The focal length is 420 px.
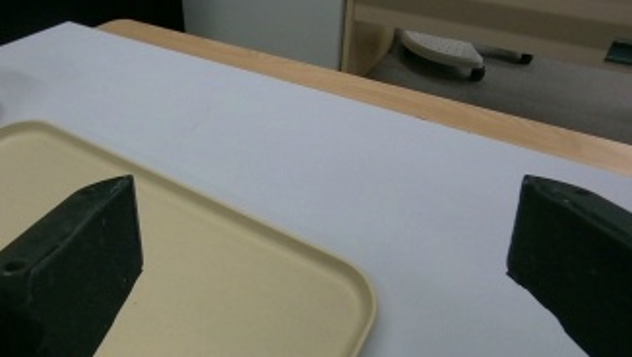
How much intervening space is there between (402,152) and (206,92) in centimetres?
22.7

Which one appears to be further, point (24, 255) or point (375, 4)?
point (375, 4)

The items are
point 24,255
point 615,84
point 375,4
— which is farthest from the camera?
point 615,84

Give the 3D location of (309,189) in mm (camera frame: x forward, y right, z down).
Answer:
(347, -6, 9)

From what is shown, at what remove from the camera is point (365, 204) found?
0.337 m

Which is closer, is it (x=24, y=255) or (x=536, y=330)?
(x=24, y=255)

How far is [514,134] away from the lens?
1.519 feet

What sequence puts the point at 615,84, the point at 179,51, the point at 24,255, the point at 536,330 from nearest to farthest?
the point at 24,255
the point at 536,330
the point at 179,51
the point at 615,84

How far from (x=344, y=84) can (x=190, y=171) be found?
0.253 meters

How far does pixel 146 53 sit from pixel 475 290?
48.0cm

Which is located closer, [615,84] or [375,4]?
[375,4]

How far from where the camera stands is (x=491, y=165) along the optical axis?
0.386 meters

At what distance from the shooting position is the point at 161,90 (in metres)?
0.463

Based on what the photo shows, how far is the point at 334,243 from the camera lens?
0.993ft

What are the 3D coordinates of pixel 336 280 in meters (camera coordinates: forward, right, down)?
(0.275, 0.013, 0.065)

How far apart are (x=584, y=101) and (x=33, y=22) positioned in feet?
6.287

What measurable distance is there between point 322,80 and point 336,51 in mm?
1051

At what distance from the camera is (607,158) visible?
437mm

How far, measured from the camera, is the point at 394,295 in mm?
273

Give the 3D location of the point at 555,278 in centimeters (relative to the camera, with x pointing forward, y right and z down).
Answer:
(8.8, 4.8, 2.0)

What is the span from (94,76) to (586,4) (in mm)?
1254

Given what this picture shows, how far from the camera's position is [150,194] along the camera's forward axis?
32.7 centimetres

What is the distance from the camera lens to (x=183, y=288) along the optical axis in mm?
264
